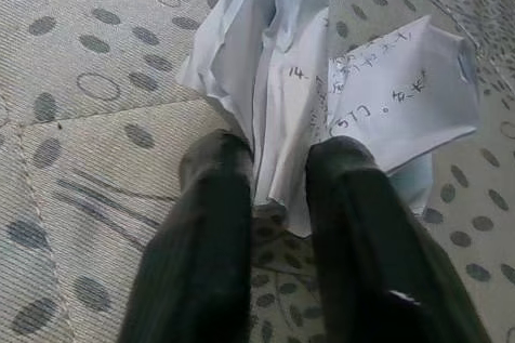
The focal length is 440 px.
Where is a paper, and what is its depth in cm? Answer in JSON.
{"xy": [400, 93], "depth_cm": 12.2}
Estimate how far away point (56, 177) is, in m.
0.101
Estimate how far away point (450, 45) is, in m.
0.119
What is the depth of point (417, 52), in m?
0.123
